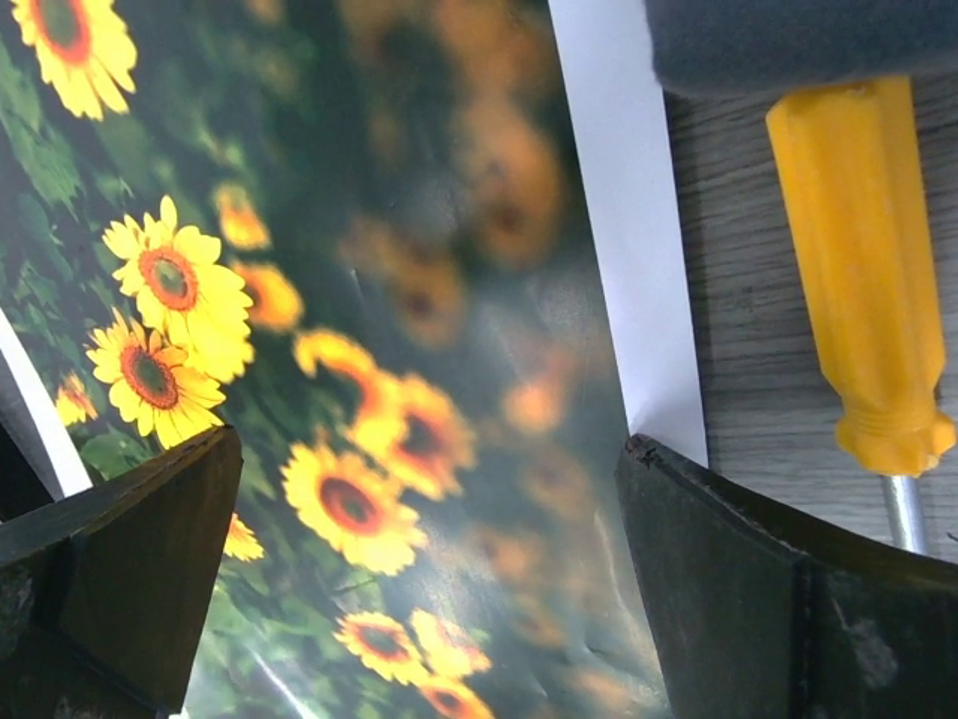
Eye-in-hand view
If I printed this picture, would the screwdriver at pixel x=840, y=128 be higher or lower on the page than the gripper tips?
higher

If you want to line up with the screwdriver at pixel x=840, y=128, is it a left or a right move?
right

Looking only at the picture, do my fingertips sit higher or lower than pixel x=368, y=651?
higher

